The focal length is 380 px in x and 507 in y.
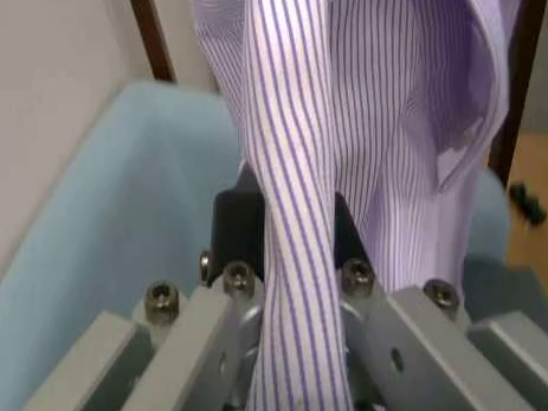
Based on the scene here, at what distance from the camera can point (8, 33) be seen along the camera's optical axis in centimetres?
44.6

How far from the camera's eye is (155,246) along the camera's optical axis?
0.666m

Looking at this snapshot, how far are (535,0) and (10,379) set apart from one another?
1.028m

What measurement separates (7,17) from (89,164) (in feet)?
0.620

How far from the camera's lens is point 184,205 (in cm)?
75.7

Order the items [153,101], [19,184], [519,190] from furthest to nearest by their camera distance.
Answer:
[519,190], [153,101], [19,184]

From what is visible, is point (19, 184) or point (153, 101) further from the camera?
point (153, 101)

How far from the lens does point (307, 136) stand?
0.352 feet

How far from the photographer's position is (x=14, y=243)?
461 millimetres

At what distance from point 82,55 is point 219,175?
11.55 inches

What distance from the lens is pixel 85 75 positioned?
59.1 centimetres

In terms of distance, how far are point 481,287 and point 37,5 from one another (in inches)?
31.77

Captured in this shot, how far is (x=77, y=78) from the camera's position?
22.46 inches

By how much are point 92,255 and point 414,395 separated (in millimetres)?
530

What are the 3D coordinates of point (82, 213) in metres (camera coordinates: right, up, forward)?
(-0.279, -0.010, 0.531)

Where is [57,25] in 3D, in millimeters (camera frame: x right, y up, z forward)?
(-323, 201, 530)

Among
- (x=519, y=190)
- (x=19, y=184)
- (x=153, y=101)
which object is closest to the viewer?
(x=19, y=184)

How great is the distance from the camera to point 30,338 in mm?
420

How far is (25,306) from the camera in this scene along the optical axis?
0.429 meters

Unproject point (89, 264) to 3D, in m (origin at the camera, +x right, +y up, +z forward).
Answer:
(-0.261, -0.063, 0.518)

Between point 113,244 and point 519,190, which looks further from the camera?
point 519,190

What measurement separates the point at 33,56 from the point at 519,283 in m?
0.854

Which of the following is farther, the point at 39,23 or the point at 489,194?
the point at 489,194
